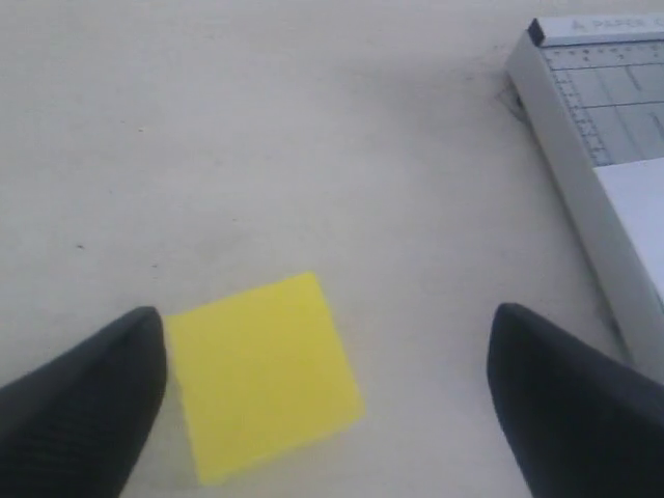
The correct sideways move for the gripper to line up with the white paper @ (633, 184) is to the right.
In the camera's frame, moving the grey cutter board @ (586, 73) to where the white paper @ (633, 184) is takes 0.2 in to the right, 2.8 in down and 1.5 in back.
